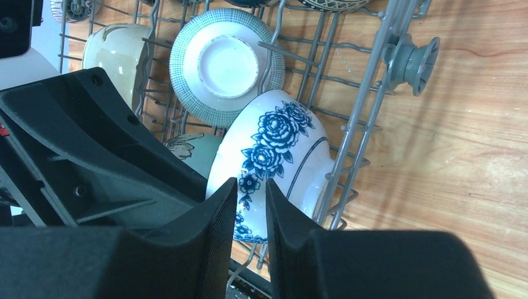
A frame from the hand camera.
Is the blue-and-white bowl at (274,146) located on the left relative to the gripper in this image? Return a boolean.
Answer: False
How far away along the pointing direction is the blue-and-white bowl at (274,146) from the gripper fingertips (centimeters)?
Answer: 1.6
